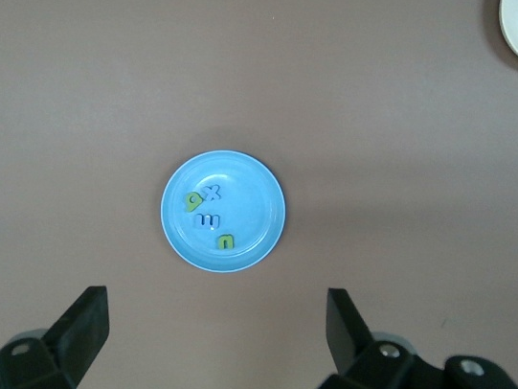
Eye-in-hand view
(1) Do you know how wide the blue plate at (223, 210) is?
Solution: approx. 199 millimetres
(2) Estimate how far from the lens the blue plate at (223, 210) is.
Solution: approx. 615 millimetres
